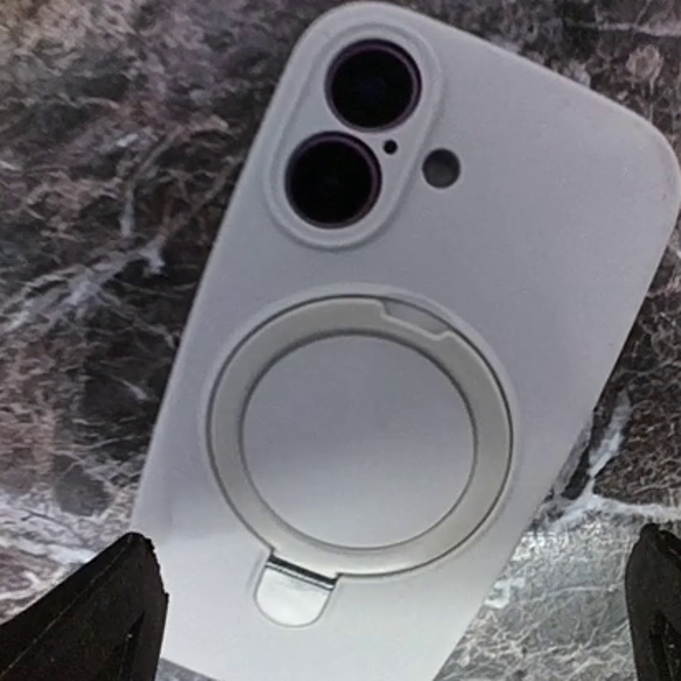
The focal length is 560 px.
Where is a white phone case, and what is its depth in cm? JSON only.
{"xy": [385, 385], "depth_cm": 9.8}
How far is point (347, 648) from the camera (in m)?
0.105
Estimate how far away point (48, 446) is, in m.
0.113
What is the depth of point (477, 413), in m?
0.098
